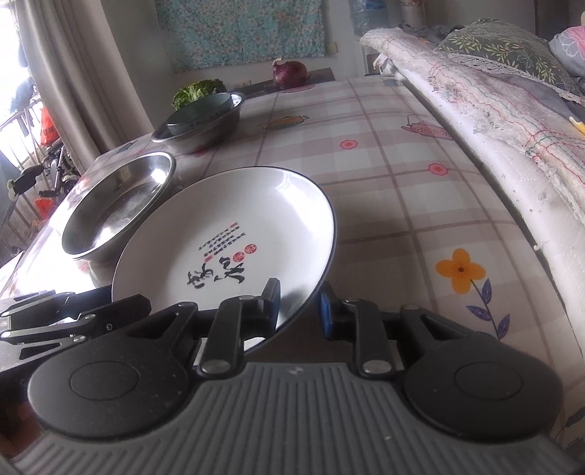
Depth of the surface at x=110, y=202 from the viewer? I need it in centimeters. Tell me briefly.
Measured from the camera, the surface at x=110, y=202 is 34 cm away.
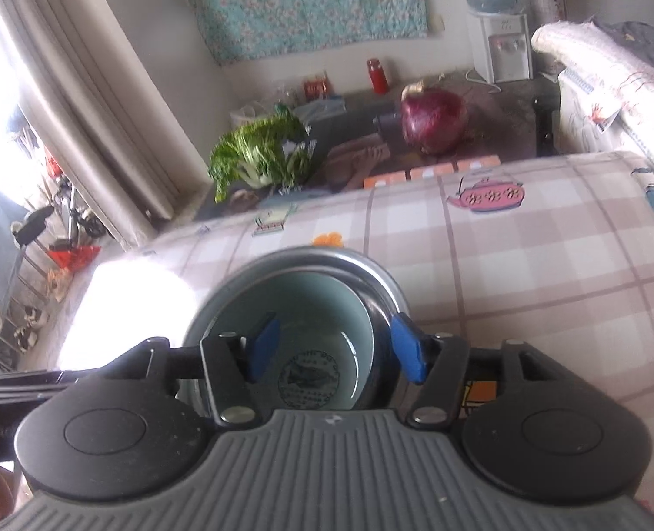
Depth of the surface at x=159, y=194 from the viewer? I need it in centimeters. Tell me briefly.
Measured from the camera, the surface at x=159, y=194 is 143 cm away.
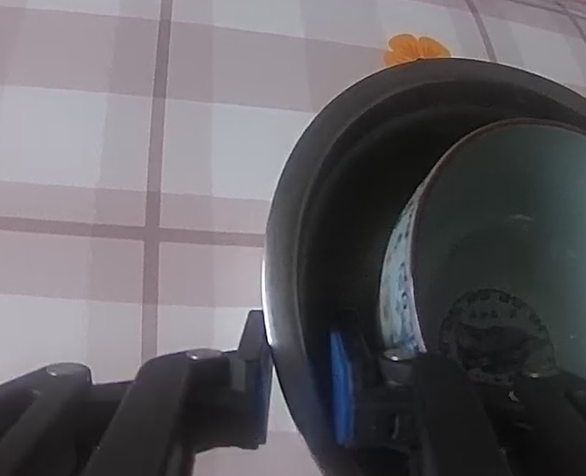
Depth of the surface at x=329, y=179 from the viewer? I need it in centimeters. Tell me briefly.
Measured from the camera, the surface at x=329, y=179 is 17 cm away.
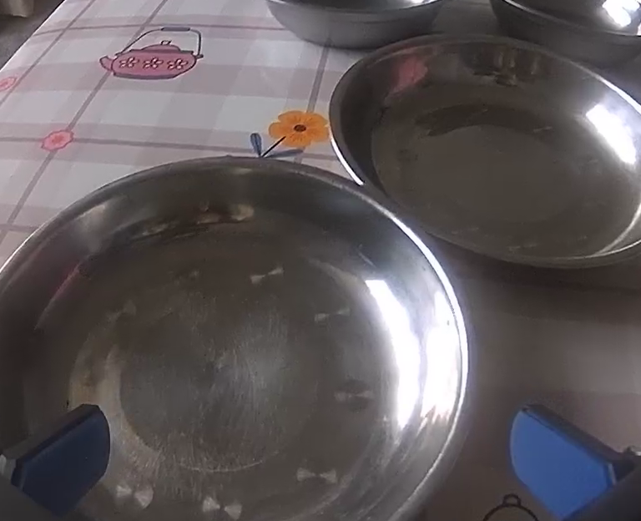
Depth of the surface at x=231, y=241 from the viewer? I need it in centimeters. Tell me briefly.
Measured from the camera, the surface at x=231, y=241 is 28 cm away.
